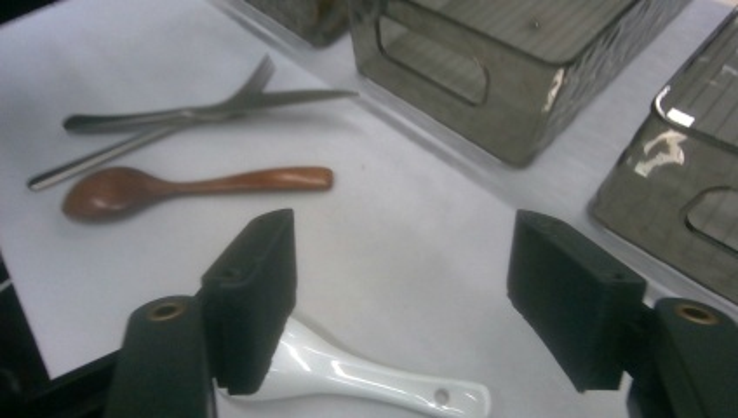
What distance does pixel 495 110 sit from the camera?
0.686 ft

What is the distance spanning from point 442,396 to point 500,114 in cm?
14.7

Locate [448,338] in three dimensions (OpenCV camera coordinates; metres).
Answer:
(0.039, 0.063, 0.184)

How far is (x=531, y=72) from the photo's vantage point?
17.5cm

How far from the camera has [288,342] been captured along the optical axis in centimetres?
18.3

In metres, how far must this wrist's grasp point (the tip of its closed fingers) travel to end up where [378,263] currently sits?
0.099

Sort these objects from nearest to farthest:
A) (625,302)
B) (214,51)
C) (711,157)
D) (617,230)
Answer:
(625,302)
(711,157)
(617,230)
(214,51)

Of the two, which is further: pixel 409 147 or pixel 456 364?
pixel 409 147

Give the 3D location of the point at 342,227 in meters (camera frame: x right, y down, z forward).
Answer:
(-0.015, 0.010, 0.222)

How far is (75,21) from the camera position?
37.0cm

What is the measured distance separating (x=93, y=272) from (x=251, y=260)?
207 millimetres

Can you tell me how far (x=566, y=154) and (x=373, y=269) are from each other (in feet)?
0.460

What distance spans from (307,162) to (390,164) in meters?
0.055

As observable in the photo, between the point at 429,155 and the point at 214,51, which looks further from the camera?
the point at 214,51

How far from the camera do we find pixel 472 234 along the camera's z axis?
212 millimetres

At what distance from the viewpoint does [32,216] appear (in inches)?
9.83

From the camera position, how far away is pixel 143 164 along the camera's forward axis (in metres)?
0.265

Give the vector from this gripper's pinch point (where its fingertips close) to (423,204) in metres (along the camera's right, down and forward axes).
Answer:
(0.024, -0.009, 0.113)

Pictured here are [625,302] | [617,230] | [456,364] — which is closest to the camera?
[625,302]

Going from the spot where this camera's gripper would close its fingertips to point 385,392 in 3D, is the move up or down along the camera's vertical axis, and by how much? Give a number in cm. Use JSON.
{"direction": "down", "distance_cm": 7.6}

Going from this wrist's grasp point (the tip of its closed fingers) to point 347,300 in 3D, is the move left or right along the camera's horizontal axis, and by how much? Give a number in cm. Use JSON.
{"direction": "left", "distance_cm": 2.0}

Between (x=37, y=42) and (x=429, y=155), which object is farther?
(x=37, y=42)

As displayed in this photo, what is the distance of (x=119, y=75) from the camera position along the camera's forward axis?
320 mm

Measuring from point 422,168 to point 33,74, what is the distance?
0.354 m

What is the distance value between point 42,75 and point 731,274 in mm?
497

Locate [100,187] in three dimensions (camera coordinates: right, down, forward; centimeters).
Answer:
(-16.9, -1.4, 23.7)

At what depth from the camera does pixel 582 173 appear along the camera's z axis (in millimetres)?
226
